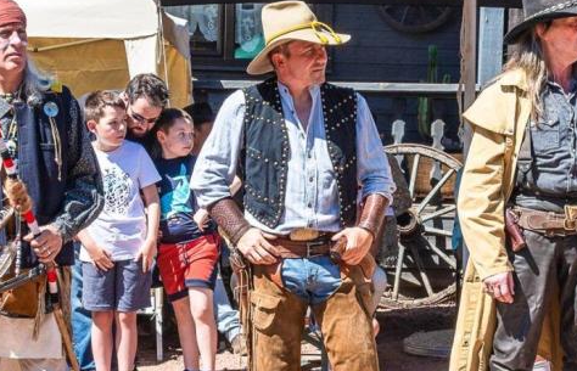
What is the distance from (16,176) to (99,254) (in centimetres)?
253

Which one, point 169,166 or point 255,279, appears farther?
point 169,166

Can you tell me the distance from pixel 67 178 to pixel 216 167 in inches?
21.8

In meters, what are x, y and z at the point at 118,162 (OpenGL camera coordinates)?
(-0.93, 0.13, -7.08)

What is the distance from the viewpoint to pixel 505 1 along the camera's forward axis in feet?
30.6

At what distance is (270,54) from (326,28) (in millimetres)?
232

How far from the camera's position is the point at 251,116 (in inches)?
189

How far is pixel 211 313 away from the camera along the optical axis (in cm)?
717

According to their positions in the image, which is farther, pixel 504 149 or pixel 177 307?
pixel 177 307

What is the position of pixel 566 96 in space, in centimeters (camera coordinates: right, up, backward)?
(106, 34, -495)

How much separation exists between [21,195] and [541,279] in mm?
1954

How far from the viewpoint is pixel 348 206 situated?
15.7 feet

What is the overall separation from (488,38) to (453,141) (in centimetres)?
113

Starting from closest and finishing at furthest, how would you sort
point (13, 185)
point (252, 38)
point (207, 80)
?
point (13, 185) → point (207, 80) → point (252, 38)

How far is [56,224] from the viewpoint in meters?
4.56

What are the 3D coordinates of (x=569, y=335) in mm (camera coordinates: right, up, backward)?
(1080, -576, -5001)

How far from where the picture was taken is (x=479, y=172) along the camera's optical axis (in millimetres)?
4928

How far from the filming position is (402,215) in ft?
30.9

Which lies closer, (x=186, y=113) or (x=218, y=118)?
(x=218, y=118)

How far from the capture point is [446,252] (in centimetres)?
987

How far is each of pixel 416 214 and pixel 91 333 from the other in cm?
314

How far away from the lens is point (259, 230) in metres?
4.75

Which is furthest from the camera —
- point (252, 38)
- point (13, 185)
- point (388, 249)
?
point (252, 38)
